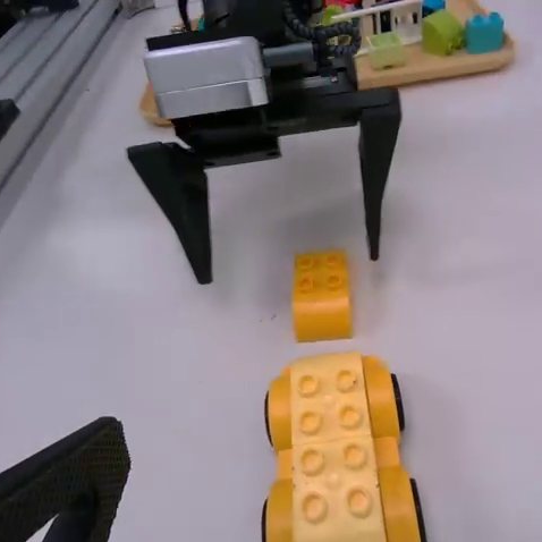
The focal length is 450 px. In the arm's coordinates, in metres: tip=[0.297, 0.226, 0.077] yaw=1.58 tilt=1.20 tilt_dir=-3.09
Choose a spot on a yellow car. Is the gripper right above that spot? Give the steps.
Yellow car: pixel (343, 490)
Going straight down, the gripper lands at: (364, 527)
Offset right in the picture ≈ -0.007 m
Offset up in the picture ≈ 0.012 m
Picture right, in the arm's axes = (cos(yaw), sin(yaw)) = (cos(1.58), sin(1.58)) = (-0.009, 1.000)
Picture up, in the arm's axes = (-sin(yaw), cos(yaw)) = (-1.000, -0.009)
Move = offset right · picture right + offset up · picture up = -0.007 · (-0.009, 1.000) + 0.012 · (-1.000, -0.009) = (-0.012, -0.007) m
Target = tip + move = (0.297, 0.226) + (-0.012, -0.007) = (0.285, 0.219) m
Distance to move = √((-0.012)² + (-0.007)²) = 0.014 m
Lined up (within 0.02 m)? 0.014 < 0.02, so yes
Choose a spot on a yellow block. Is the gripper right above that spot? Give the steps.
Yellow block: pixel (320, 295)
Going straight down, the gripper lands at: (364, 527)
Offset right in the picture ≈ -0.021 m
Offset up in the picture ≈ 0.118 m
Picture right, in the arm's axes = (cos(yaw), sin(yaw)) = (cos(1.58), sin(1.58)) = (-0.009, 1.000)
Picture up, in the arm's axes = (-sin(yaw), cos(yaw)) = (-1.000, -0.009)
Move = offset right · picture right + offset up · picture up = -0.021 · (-0.009, 1.000) + 0.118 · (-1.000, -0.009) = (-0.118, -0.022) m
Target = tip + move = (0.297, 0.226) + (-0.118, -0.022) = (0.179, 0.204) m
Distance to move = √((-0.118)² + (-0.022)²) = 0.120 m
Lined up (within 0.02 m)? 0.120 ≥ 0.02, so no
